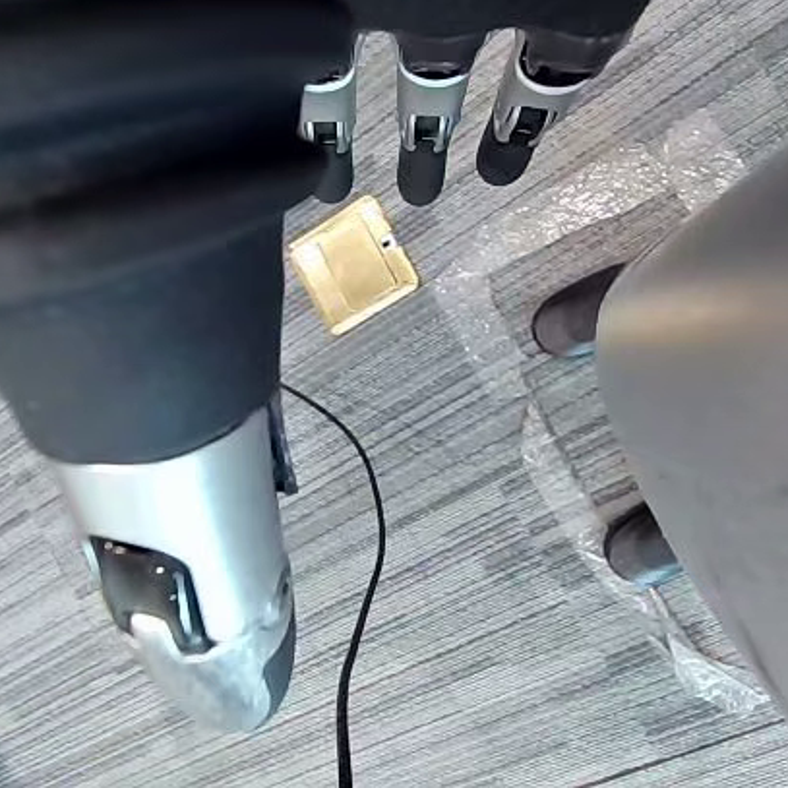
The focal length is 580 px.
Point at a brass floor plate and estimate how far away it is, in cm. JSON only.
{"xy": [353, 266], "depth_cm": 62.8}
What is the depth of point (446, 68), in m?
0.14
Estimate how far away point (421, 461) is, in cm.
63.5
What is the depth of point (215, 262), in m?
0.06
